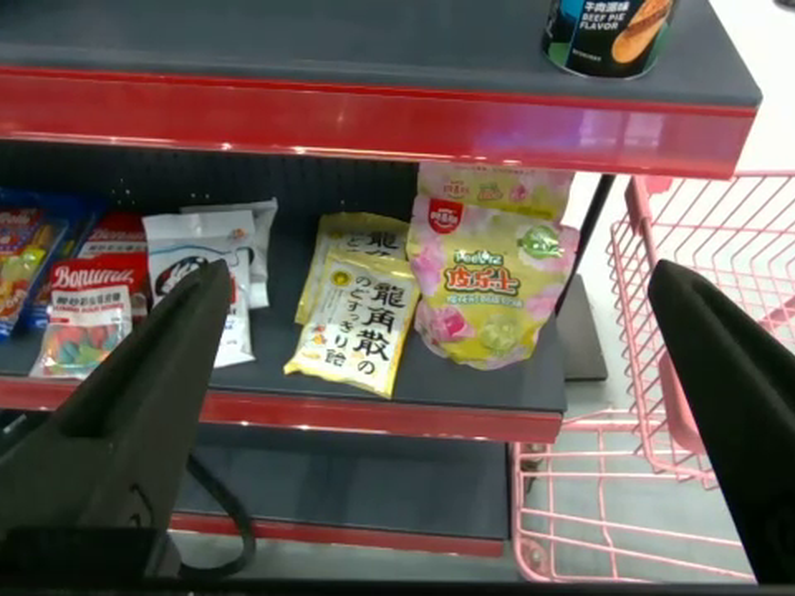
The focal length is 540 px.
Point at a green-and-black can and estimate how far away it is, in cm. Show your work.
Pixel: (605, 35)
Edges: (544, 38), (664, 38)
Apparent size = 664 - 544 = 120 px
True size ≈ 6.3 cm
Depth = focal length * true size / apparent size = 540 * 6.3 / 120 = 28.4 cm
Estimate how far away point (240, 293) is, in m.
0.686
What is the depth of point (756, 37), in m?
2.092
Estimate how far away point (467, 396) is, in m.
0.642
